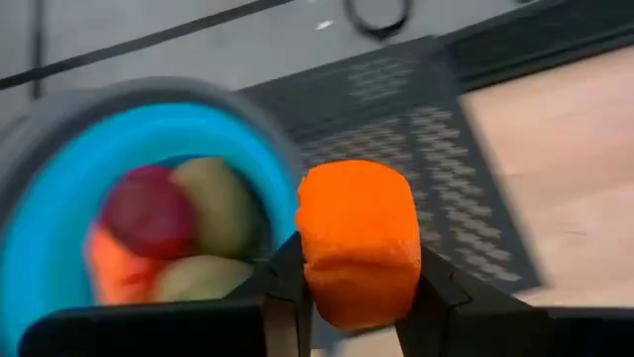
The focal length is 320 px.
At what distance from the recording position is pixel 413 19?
4.777ft

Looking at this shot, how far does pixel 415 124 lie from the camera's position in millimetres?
249

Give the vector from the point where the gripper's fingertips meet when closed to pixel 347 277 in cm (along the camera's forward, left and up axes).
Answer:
(-3.8, 0.4, -0.2)

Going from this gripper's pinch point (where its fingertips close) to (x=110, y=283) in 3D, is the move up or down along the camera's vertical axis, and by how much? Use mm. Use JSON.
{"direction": "down", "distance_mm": 42}

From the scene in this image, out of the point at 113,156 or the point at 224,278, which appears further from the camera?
the point at 113,156

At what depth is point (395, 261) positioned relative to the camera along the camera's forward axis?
7.0 centimetres

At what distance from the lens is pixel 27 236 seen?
0.201 meters

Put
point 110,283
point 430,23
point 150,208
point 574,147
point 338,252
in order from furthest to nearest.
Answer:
point 430,23
point 574,147
point 110,283
point 150,208
point 338,252

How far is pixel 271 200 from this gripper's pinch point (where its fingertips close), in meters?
0.105

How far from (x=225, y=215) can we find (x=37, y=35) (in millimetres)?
2063

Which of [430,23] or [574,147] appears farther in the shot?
[430,23]

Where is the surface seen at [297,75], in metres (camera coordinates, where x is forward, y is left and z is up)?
(0.271, 0.019, 0.090)

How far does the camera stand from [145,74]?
4.795 feet

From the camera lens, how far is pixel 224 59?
1.446 meters

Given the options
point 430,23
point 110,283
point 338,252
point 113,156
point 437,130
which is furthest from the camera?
point 430,23

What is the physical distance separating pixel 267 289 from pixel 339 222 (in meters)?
0.021

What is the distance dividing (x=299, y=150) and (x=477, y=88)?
27.4 centimetres

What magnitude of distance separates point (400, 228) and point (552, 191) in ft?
1.233

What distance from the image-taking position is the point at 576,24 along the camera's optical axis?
0.424 metres

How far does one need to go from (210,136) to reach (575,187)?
38.9cm

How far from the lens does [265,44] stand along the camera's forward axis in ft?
4.744

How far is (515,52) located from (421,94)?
24.2 centimetres

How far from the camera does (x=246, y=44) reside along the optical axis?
145.7cm

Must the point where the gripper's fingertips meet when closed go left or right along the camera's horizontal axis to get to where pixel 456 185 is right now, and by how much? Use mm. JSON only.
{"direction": "right", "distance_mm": 90}

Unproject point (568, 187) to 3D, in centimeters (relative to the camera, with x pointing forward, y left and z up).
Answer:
(35.7, -28.0, -0.7)

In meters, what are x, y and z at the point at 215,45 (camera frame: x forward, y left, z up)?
(1.474, 0.481, 0.631)

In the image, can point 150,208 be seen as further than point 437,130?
No
